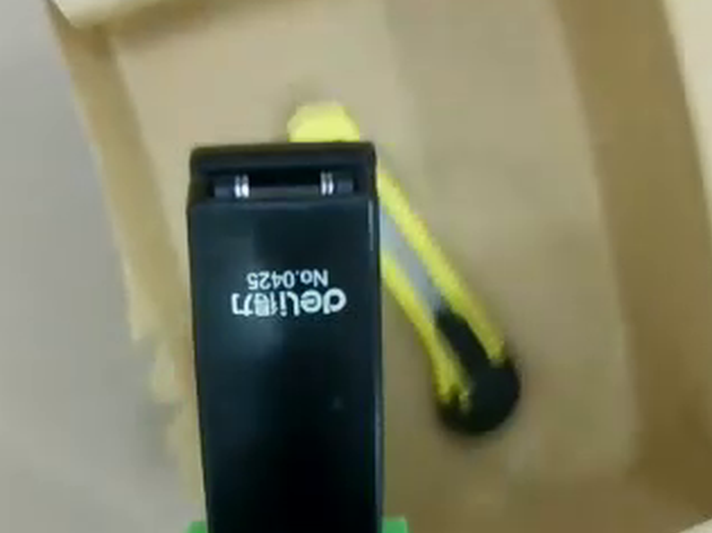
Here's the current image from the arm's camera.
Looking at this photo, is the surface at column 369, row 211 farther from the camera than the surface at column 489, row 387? no
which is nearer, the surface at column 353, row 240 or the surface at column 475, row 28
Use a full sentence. Measured from the camera, the closer of the surface at column 353, row 240 and the surface at column 475, row 28 is the surface at column 353, row 240.
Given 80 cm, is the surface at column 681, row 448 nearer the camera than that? yes
